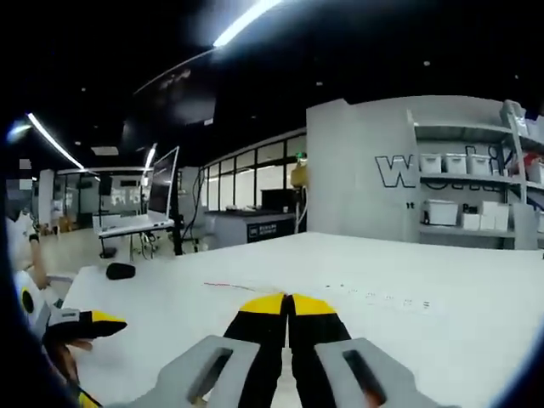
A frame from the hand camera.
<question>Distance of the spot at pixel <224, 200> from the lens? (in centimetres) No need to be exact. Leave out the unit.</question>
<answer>537</answer>
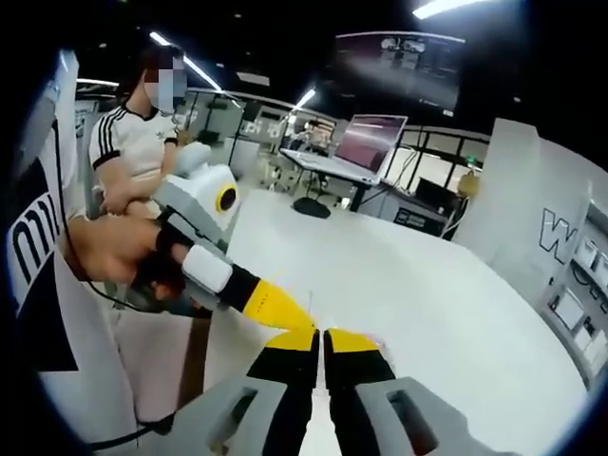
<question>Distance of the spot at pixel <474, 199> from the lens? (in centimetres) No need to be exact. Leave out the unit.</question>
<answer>208</answer>
